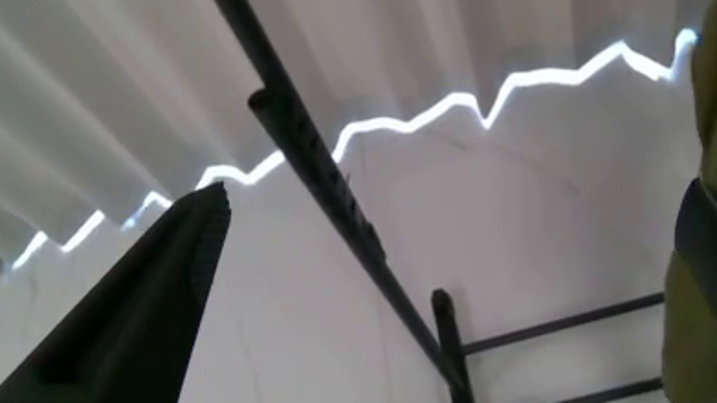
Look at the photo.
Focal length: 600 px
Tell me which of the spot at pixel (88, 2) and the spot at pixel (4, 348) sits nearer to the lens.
the spot at pixel (88, 2)
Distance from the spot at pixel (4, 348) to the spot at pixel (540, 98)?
roughly 4.6 feet
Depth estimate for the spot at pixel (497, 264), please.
roughly 3.8 feet
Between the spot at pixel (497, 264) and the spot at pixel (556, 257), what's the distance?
roughly 0.4 feet
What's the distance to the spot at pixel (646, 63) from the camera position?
roughly 4.3 feet
